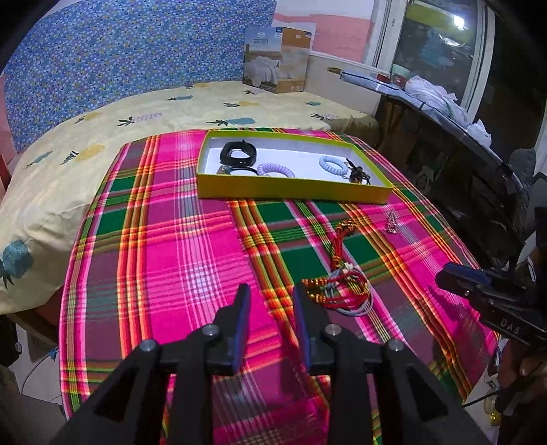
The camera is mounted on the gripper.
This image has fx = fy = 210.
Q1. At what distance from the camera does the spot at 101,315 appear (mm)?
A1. About 125 millimetres.

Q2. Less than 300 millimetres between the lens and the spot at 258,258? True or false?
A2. True.

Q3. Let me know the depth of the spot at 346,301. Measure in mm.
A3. About 175 millimetres.

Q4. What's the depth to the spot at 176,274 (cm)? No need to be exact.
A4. About 17 centimetres.

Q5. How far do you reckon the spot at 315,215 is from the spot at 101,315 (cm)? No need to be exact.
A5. About 25 centimetres.

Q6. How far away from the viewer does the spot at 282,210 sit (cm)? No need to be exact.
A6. About 25 centimetres.

